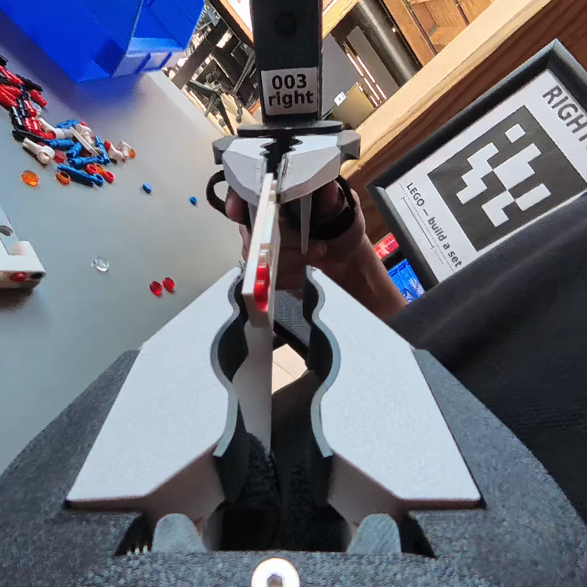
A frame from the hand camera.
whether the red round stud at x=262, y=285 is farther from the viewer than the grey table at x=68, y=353 No.
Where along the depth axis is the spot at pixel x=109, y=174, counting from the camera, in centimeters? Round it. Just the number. 28
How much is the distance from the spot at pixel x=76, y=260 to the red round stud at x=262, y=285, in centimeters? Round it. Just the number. 14
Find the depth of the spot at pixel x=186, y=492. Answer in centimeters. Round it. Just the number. 6
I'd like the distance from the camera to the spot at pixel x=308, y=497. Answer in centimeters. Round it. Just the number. 21
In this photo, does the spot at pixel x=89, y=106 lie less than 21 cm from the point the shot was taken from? No.
